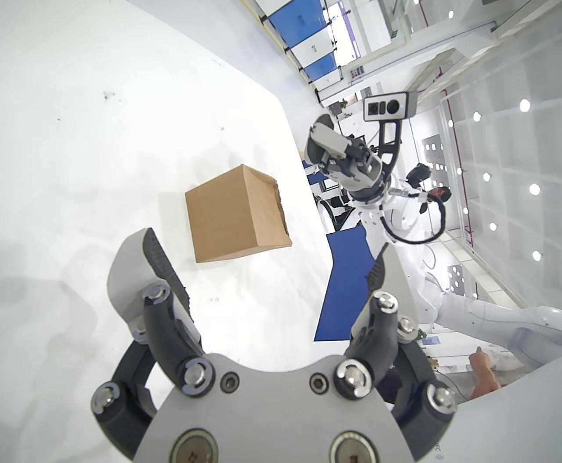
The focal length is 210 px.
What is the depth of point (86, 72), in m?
0.162
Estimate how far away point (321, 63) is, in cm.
482.0
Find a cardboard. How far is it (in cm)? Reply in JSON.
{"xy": [237, 217], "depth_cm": 20.3}
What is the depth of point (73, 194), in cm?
14.0
